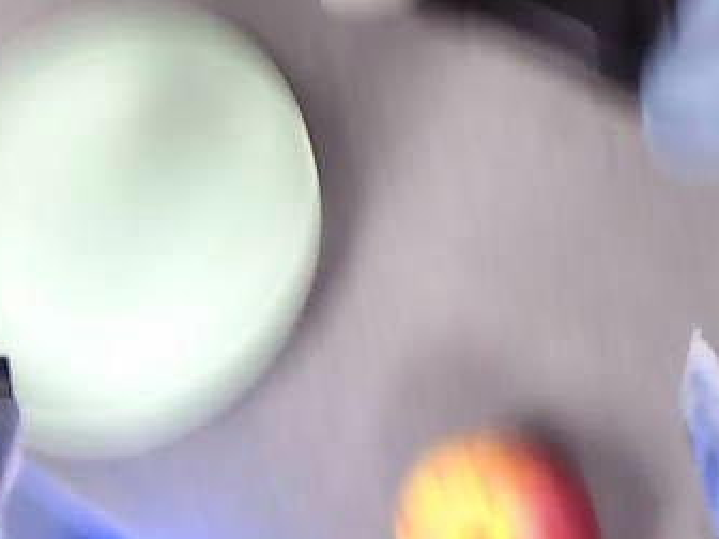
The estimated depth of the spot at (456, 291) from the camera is 41 cm.
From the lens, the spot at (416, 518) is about 36 cm away.
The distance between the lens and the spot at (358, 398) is 41 cm.
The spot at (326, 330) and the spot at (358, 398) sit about 3 cm from each other.
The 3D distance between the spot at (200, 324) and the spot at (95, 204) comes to 8 cm.
